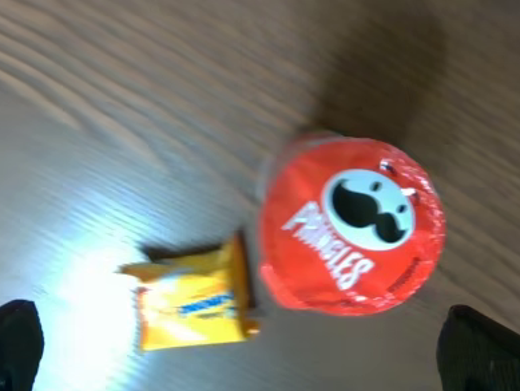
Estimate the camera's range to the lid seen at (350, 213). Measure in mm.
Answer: 168
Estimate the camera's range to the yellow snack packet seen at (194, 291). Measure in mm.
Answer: 246
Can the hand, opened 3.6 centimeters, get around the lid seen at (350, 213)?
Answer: no
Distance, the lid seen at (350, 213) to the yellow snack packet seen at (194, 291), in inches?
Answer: 4.5
